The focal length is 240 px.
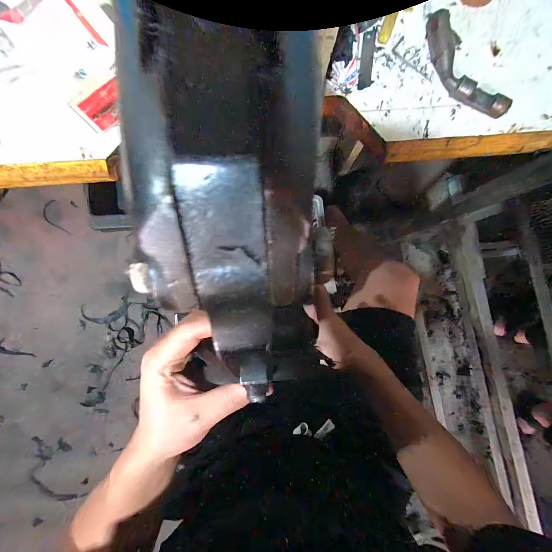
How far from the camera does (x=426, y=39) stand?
34.6cm

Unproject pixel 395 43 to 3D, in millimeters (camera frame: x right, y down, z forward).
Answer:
(169, -329, 345)

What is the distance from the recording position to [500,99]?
1.075ft

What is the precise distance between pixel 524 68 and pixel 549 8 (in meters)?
0.10

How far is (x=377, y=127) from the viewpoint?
13.40 inches

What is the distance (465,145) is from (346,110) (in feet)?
0.60

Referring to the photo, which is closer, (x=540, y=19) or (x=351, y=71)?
(x=351, y=71)

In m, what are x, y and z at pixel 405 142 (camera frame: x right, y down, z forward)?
(0.184, -0.190, 0.346)

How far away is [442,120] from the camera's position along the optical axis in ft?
1.13

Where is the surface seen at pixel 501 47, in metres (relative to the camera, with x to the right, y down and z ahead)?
(0.329, -0.334, 0.356)

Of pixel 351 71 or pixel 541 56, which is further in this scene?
pixel 541 56

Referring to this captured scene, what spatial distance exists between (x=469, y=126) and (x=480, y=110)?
0.03 m

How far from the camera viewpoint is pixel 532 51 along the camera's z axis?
0.36 m

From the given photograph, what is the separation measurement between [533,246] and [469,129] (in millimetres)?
205

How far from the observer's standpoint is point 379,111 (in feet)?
1.12

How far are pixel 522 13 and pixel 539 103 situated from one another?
140 millimetres

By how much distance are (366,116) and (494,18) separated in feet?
0.82

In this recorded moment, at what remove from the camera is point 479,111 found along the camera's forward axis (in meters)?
0.34

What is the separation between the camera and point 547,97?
13.85 inches

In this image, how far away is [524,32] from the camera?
360mm
